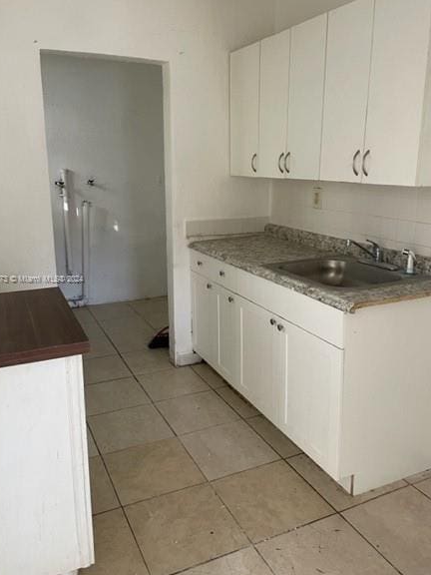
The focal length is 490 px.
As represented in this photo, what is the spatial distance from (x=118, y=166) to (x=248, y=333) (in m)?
2.61

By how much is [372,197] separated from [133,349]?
2071 mm

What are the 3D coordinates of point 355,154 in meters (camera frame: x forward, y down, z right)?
(2.19, -0.59, 0.62)

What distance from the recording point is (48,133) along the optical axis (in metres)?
4.25

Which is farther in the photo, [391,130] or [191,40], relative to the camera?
[191,40]

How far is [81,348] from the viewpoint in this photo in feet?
4.79

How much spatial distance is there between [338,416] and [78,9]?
2.46 m

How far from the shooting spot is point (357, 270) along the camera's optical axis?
2.53 m

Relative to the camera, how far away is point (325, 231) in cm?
294

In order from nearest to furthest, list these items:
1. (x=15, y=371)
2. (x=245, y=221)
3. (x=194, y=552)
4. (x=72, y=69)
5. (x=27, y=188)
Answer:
(x=15, y=371) < (x=194, y=552) < (x=27, y=188) < (x=245, y=221) < (x=72, y=69)

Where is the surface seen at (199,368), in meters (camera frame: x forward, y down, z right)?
(3.39, 0.56, -0.11)

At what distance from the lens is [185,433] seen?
2.61 m

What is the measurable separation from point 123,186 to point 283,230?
196 centimetres

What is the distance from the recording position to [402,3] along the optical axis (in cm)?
187

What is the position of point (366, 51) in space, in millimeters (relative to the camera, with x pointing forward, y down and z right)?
(2060, -989, 633)

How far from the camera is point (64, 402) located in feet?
4.92

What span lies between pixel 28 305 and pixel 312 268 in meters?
1.49

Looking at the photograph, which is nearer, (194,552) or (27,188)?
(194,552)

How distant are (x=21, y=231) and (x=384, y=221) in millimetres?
1936

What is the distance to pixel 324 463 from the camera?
6.92 feet

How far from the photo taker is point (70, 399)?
1.51 m

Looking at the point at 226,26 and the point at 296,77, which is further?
the point at 226,26

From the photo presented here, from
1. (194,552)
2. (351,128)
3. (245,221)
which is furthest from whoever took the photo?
(245,221)
